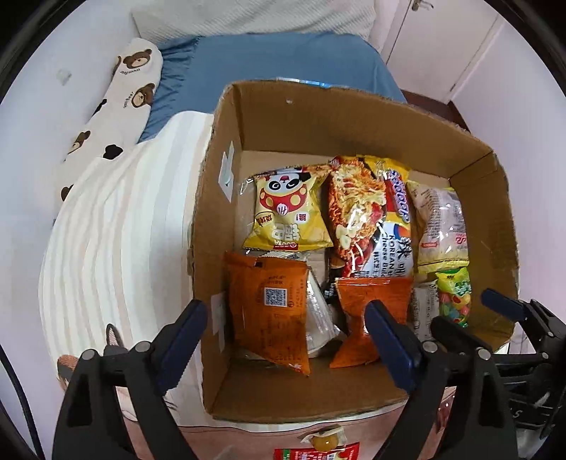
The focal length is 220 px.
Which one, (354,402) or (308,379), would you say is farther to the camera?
(308,379)

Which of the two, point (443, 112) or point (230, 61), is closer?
point (230, 61)

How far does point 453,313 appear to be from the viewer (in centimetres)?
19.9

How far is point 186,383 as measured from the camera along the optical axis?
0.193 meters

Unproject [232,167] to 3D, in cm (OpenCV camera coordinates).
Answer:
(-4.9, -6.8, 19.1)

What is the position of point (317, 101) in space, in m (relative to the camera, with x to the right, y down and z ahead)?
(0.029, -0.119, 0.158)

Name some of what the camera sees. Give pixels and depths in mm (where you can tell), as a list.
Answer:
- Korean cheese noodle pack (371,219): 200 mm
- QR code (275,297): 151 mm
- open cardboard box (353,117): 172 mm
- bear-print pillow (120,103)
- clear-and-yellow bag (440,226)
- striped cream blanket (117,230): 202 mm

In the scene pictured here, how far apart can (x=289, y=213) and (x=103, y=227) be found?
23.6 centimetres

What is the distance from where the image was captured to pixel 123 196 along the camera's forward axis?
0.699 ft

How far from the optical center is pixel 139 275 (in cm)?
19.6

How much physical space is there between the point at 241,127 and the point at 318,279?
17.0 centimetres

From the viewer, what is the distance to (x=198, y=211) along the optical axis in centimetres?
12.2

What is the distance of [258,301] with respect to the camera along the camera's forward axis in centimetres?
15.5

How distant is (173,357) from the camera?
0.225ft

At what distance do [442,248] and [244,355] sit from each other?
252 millimetres

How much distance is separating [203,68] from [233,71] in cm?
17.6

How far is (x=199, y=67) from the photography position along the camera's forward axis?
752 millimetres
